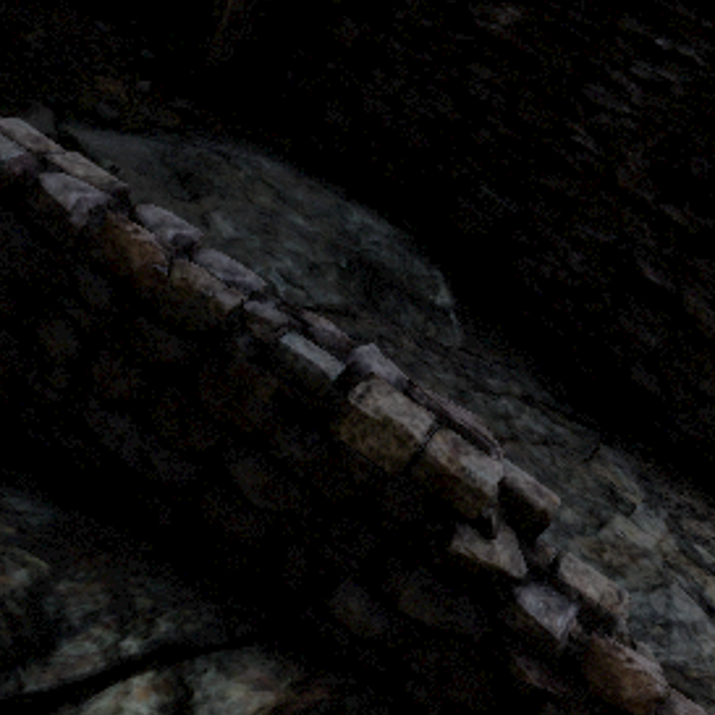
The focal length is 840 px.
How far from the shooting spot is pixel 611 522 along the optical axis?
3.81 meters

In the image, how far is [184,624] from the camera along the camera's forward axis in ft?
7.53

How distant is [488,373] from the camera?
15.1ft

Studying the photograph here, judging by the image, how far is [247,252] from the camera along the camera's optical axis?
4283 mm

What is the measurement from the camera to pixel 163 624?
2272mm

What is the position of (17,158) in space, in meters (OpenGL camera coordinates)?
(-0.96, 0.56, -2.35)

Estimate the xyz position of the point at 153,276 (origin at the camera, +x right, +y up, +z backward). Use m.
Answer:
(-0.55, 0.22, -2.26)

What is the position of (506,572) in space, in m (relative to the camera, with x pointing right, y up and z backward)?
(0.38, -0.55, -2.13)

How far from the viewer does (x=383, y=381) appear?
2213 millimetres

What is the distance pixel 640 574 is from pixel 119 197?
261cm

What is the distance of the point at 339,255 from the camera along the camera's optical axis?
4.71 m

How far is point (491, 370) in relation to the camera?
183 inches

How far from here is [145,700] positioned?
6.85 feet
